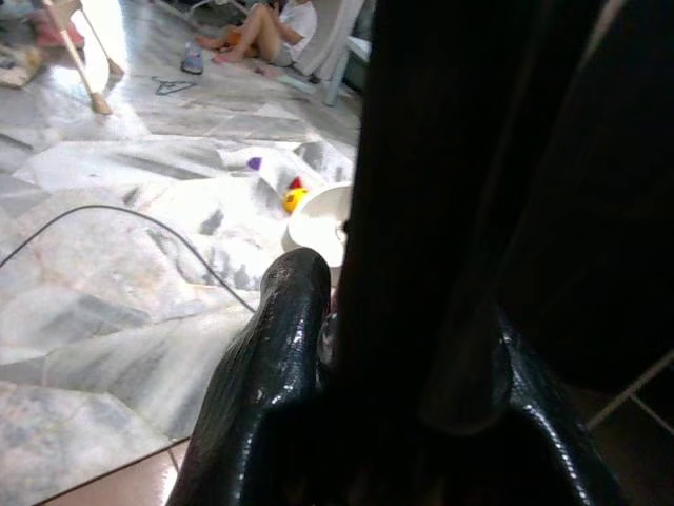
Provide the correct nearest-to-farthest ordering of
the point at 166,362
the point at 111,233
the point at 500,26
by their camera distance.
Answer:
1. the point at 500,26
2. the point at 166,362
3. the point at 111,233

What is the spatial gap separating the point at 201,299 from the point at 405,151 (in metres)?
1.221

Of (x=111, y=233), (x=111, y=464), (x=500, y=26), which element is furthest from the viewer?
(x=111, y=233)

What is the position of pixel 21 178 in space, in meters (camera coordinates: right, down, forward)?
(-1.002, -0.228, 1.349)

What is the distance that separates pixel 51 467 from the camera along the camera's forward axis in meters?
0.795

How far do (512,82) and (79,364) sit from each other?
111.1 centimetres

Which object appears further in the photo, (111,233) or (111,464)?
(111,233)

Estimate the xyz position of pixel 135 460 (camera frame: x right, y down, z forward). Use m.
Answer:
(-0.405, 0.410, 0.845)

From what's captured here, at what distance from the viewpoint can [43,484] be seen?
77.5 centimetres

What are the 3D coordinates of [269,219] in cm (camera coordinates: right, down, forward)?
(-26.7, -11.7, 160.2)

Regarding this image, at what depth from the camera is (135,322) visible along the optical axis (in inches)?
42.48

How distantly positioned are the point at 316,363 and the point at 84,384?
1055mm

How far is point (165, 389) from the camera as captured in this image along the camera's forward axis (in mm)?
971

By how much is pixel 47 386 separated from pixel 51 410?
0.058 meters

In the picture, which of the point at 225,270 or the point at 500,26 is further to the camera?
the point at 225,270

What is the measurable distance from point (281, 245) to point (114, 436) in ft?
2.616

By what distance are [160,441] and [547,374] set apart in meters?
0.982

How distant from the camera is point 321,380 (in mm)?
62

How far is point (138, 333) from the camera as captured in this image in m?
1.056

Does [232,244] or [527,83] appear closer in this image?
[527,83]

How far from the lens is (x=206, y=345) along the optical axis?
1.095 meters

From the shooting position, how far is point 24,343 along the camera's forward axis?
950 mm

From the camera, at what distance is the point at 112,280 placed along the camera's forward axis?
115.3cm
